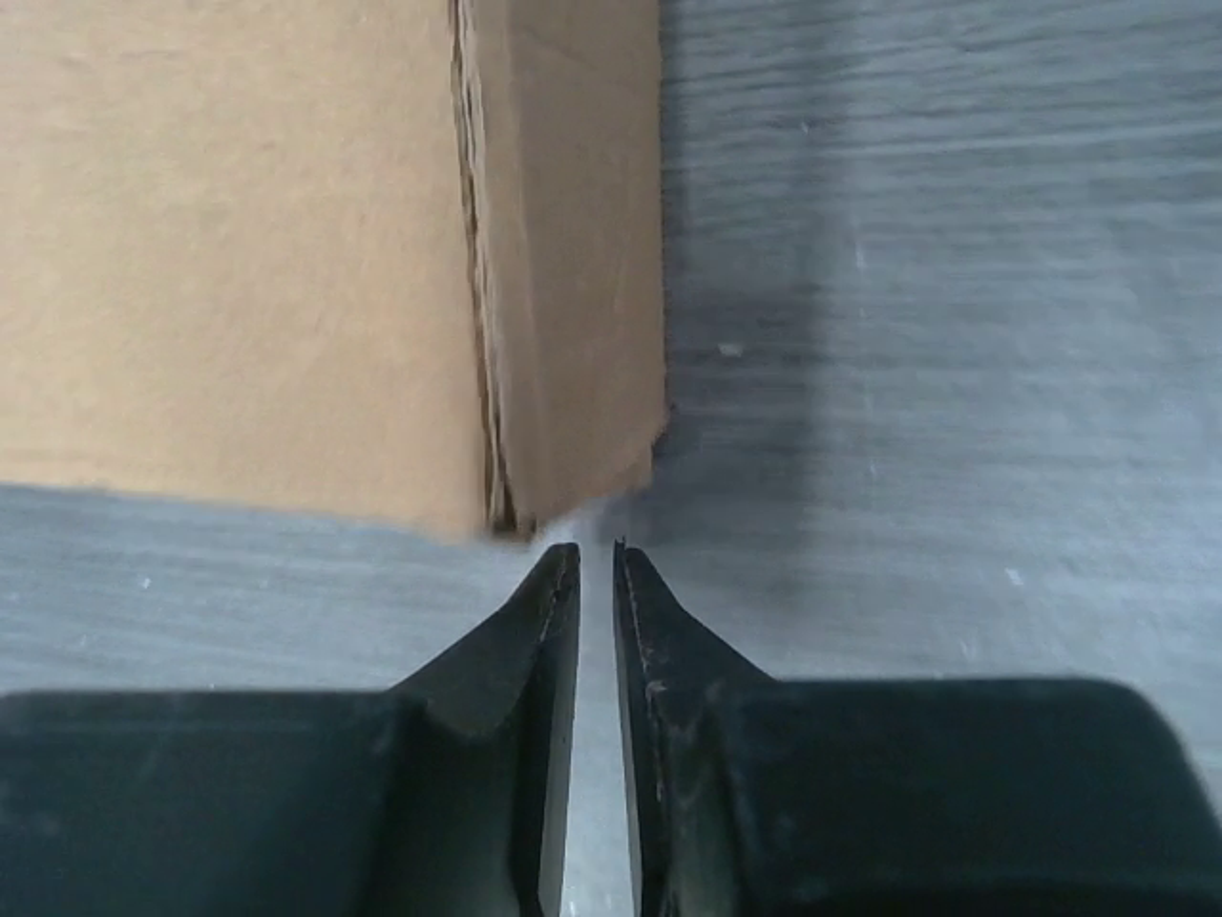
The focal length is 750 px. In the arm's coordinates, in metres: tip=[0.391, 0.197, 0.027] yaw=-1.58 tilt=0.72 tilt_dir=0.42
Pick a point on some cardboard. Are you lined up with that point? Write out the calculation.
Cardboard: at (333, 247)
Spot straight below the gripper: (605, 542)
Error right in the image ≈ -0.020 m
Error up in the image ≈ 0.057 m
Image right, in the arm's axes = (cos(yaw), sin(yaw)) = (cos(-1.58), sin(-1.58)) = (-0.009, -1.000)
Image up, in the arm's axes = (-sin(yaw), cos(yaw)) = (1.000, -0.009)
Move = error right × image right + error up × image up = -0.020 × (-0.009, -1.000) + 0.057 × (1.000, -0.009) = (0.057, 0.019) m
Goal = tip + move = (0.391, 0.197) + (0.057, 0.019) = (0.448, 0.216) m
Distance to move = √(0.057² + 0.019²) = 0.060 m
Lined up (within 0.02 m)? 0.060 ≥ 0.02, so no
